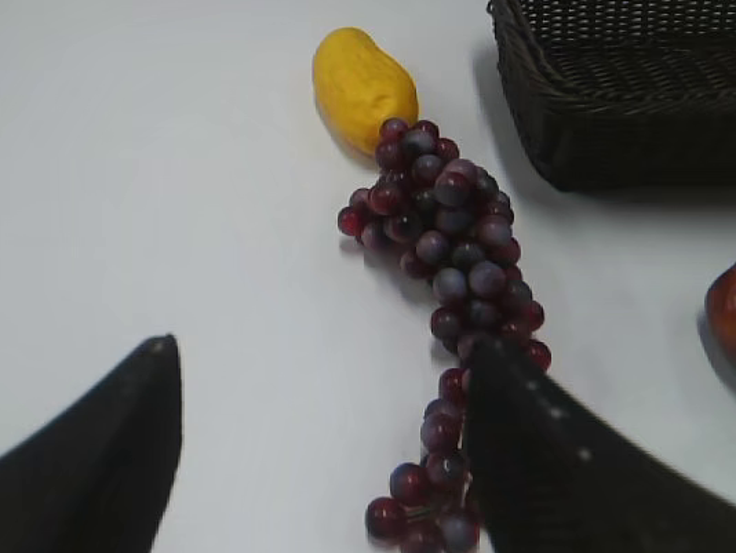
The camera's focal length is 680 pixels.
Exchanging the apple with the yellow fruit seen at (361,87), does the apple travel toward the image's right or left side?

left

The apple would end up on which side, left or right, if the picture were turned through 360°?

right

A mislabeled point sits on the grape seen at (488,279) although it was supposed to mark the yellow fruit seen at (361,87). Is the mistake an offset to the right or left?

right

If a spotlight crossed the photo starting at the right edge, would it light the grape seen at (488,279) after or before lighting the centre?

before

